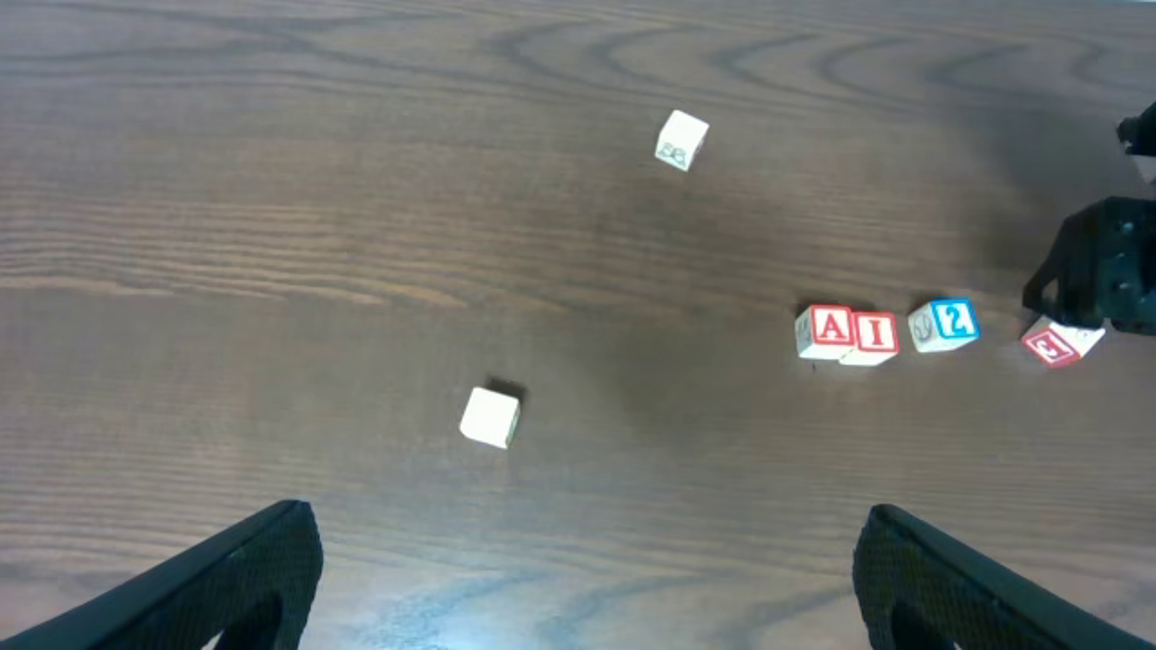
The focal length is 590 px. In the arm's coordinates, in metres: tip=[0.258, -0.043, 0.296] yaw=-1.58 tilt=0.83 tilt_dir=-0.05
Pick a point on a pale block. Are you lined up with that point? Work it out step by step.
Pale block: at (492, 408)
Where the gripper would land if lowered vertically: (556, 548)
Offset right in the image ≈ -0.045 m
Offset up in the image ≈ 0.085 m
Image right, in the arm's axes = (cos(yaw), sin(yaw)) = (cos(-1.58), sin(-1.58)) = (-0.009, -1.000)
Image up, in the arm's axes = (-sin(yaw), cos(yaw)) = (1.000, -0.009)
Move = offset right × image right + offset up × image up = -0.045 × (-0.009, -1.000) + 0.085 × (1.000, -0.009) = (0.085, 0.044) m
New position = tip + move = (0.258, -0.043) + (0.085, 0.044) = (0.343, 0.001) m
Length of the move = √(0.085² + 0.044²) = 0.096 m
Lined up (within 0.02 m)? 0.096 ≥ 0.02, so no
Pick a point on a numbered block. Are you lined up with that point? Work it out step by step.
Numbered block: at (824, 334)
Where the gripper would land if lowered vertically: (556, 548)
Offset right in the image ≈ 0.181 m
Offset up in the image ≈ 0.140 m
Image right, in the arm's axes = (cos(yaw), sin(yaw)) = (cos(-1.58), sin(-1.58)) = (-0.009, -1.000)
Image up, in the arm's axes = (-sin(yaw), cos(yaw)) = (1.000, -0.009)
Move = offset right × image right + offset up × image up = 0.181 × (-0.009, -1.000) + 0.140 × (1.000, -0.009) = (0.138, -0.182) m
New position = tip + move = (0.258, -0.043) + (0.138, -0.182) = (0.396, -0.225) m
Length of the move = √(0.138² + (-0.182)²) = 0.228 m
Lined up (within 0.02 m)? 0.228 ≥ 0.02, so no
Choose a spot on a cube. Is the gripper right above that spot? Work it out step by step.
Cube: at (945, 324)
Where the gripper would land if lowered vertically: (556, 548)
Offset right in the image ≈ 0.268 m
Offset up in the image ≈ 0.148 m
Image right, in the arm's axes = (cos(yaw), sin(yaw)) = (cos(-1.58), sin(-1.58)) = (-0.009, -1.000)
Image up, in the arm's axes = (-sin(yaw), cos(yaw)) = (1.000, -0.009)
Move = offset right × image right + offset up × image up = 0.268 × (-0.009, -1.000) + 0.148 × (1.000, -0.009) = (0.146, -0.269) m
New position = tip + move = (0.258, -0.043) + (0.146, -0.269) = (0.404, -0.312) m
Length of the move = √(0.146² + (-0.269)²) = 0.306 m
Lined up (within 0.02 m)? 0.306 ≥ 0.02, so no
